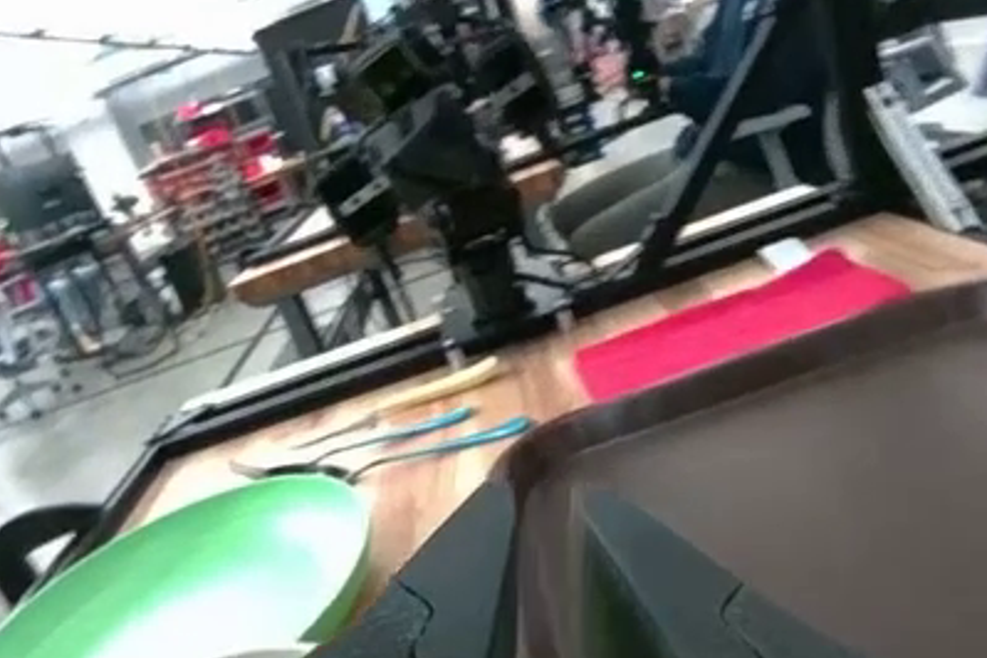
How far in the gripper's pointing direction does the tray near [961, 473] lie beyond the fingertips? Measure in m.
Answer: 0.243 meters
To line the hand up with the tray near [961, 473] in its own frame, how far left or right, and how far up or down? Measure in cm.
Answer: Right: 21.6 centimeters, down: 11.2 centimeters
